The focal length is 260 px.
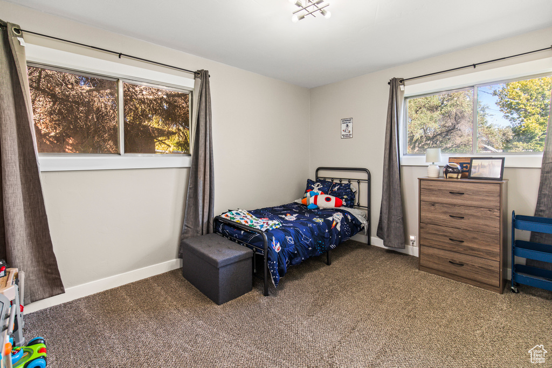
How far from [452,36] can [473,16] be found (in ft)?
1.25

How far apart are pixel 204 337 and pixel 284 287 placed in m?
0.93

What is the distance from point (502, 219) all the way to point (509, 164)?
679 millimetres

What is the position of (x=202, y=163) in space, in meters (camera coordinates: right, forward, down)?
(-0.82, 2.96, -0.23)

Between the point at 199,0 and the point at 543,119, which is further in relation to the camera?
the point at 543,119

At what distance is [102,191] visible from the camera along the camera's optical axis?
2.49 metres

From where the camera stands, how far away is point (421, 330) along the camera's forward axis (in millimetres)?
1926

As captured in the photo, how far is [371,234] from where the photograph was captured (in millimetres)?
3818

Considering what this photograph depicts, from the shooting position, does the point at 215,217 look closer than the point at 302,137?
Yes

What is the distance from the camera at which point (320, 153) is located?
173 inches

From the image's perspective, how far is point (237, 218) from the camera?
9.45 ft

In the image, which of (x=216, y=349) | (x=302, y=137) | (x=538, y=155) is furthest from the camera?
(x=302, y=137)

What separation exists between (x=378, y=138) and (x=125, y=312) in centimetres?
348

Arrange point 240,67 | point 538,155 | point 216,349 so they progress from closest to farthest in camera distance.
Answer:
point 216,349
point 538,155
point 240,67

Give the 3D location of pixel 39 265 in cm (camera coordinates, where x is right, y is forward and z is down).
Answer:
(-195, 215, 67)

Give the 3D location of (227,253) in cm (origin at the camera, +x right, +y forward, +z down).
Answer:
(-44, 237, 63)

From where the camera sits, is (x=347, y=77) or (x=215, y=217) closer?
(x=215, y=217)

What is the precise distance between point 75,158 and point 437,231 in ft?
11.8

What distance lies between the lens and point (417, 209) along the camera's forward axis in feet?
10.9

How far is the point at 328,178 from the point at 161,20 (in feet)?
9.99

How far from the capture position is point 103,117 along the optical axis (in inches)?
99.6

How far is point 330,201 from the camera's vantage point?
3.65 m

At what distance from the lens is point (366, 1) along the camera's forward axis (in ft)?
6.56
